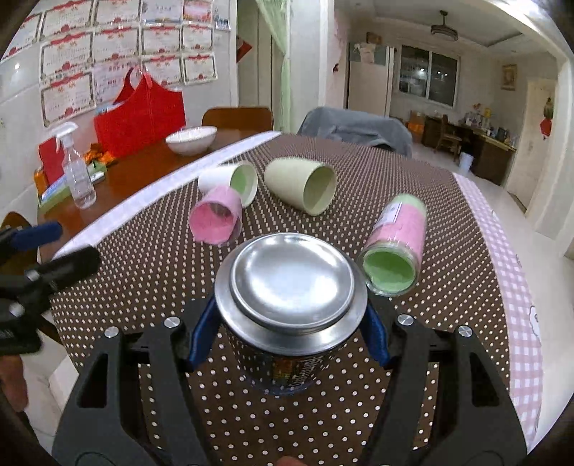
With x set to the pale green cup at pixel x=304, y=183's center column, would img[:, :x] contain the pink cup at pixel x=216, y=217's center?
yes
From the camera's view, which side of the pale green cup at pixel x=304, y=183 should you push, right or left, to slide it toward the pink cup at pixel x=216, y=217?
right
